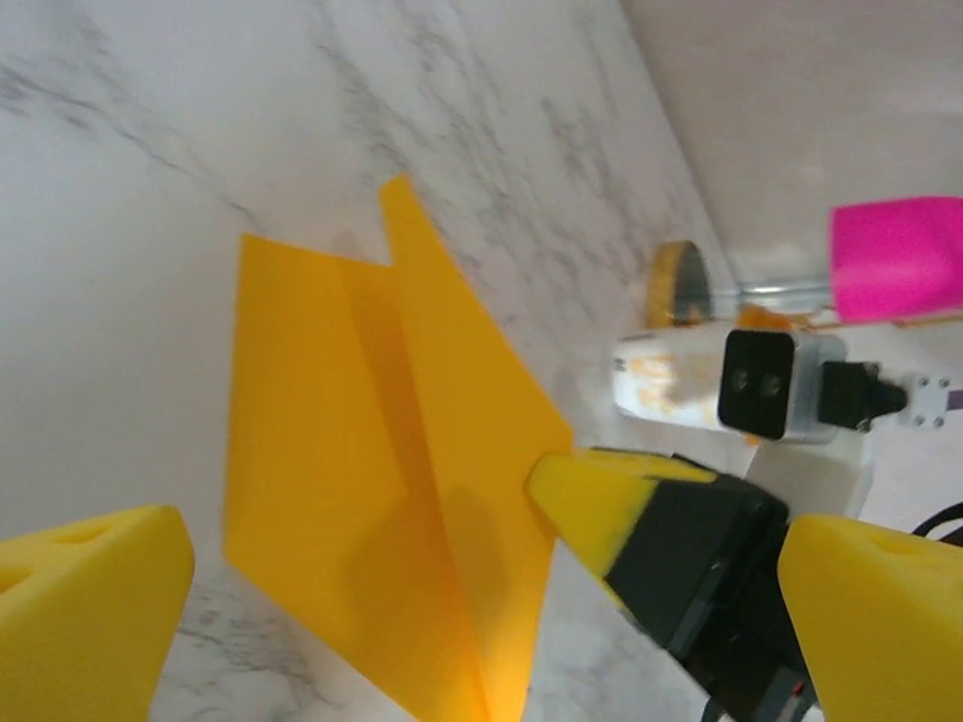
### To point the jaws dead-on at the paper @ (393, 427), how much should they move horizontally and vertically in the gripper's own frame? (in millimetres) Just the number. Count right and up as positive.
(-35, -57)

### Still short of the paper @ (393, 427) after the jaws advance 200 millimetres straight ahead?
No.

